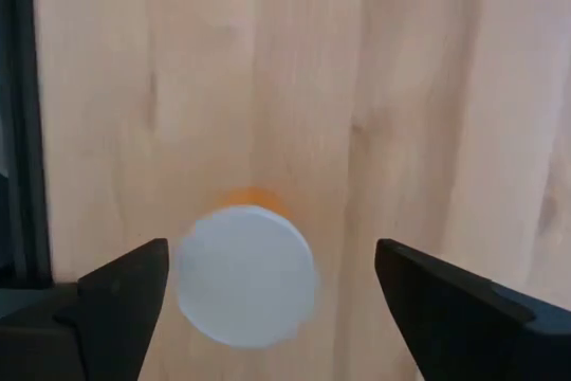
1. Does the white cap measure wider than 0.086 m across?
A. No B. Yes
A
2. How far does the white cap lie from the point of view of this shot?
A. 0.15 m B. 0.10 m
B
